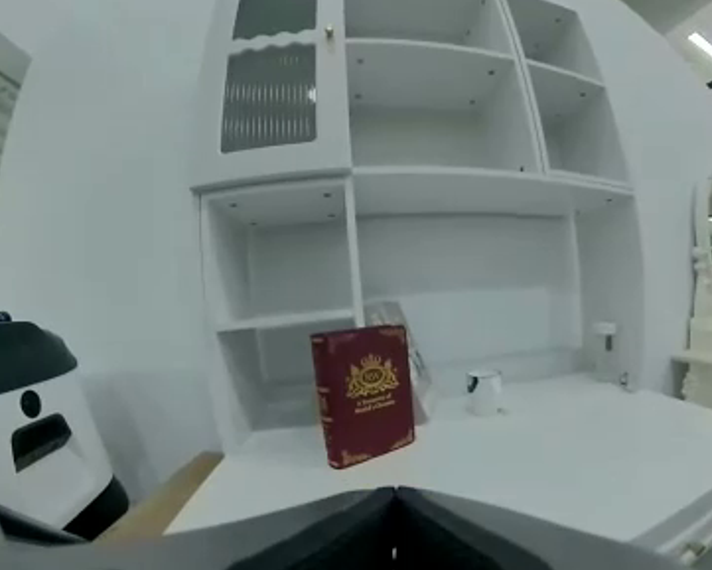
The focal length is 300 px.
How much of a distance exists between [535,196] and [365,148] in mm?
472

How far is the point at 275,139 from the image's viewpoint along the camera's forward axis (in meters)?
0.552

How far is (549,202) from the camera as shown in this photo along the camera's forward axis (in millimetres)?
700

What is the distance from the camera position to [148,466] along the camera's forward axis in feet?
2.491

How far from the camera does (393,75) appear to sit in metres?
0.695

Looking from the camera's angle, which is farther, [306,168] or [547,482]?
[306,168]

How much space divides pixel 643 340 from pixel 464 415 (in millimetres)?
522

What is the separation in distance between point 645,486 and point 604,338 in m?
0.582

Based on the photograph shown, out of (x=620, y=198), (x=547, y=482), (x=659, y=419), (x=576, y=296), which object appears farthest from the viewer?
(x=576, y=296)

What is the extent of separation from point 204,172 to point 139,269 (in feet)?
1.541

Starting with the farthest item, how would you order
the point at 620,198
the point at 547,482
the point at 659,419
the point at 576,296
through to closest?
the point at 576,296
the point at 620,198
the point at 659,419
the point at 547,482

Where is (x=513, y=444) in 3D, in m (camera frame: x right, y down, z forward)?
(0.274, 0.274, 0.422)

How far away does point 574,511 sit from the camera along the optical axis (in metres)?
0.226

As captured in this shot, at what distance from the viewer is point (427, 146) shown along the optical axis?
82.9 centimetres

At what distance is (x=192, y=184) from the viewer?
0.541 metres

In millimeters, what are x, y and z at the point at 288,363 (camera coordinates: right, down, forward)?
(-182, 206, 770)

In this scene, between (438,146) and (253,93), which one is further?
(438,146)

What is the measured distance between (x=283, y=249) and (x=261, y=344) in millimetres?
256

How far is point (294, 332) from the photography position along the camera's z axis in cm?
77.7

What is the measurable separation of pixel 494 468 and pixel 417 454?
137 mm

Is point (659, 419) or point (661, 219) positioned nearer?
point (659, 419)

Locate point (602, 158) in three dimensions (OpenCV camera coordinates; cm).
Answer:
(66.7, -38.7, 65.5)

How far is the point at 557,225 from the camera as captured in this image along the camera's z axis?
2.702 ft
